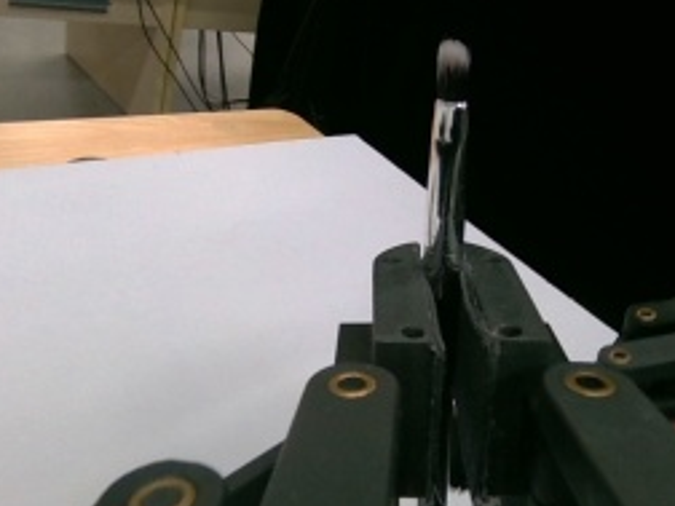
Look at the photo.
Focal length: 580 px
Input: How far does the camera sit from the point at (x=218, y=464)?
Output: Maybe 0.259 metres.
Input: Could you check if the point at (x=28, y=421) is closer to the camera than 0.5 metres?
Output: yes
